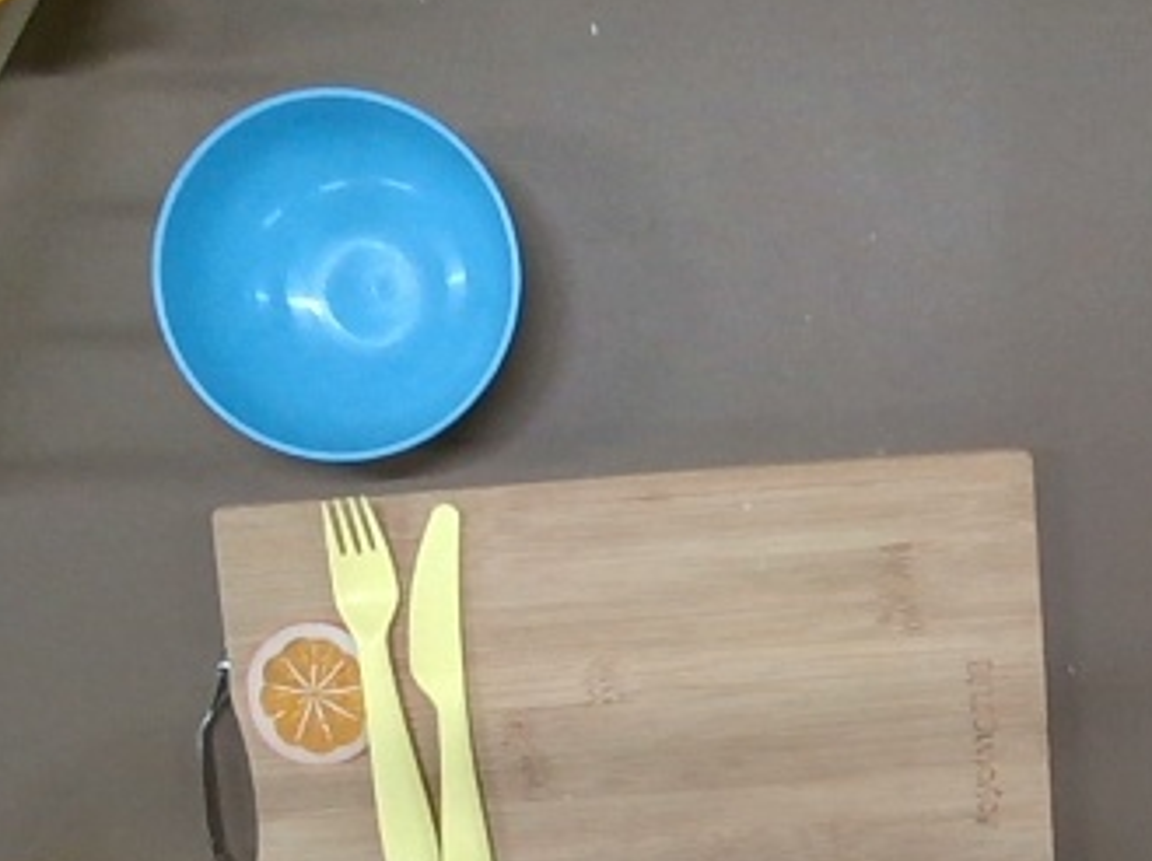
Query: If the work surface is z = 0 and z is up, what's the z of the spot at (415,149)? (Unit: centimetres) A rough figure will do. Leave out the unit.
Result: 4
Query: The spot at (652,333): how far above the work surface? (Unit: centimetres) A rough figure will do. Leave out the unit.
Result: 0
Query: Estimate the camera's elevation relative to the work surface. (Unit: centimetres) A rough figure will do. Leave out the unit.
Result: 56
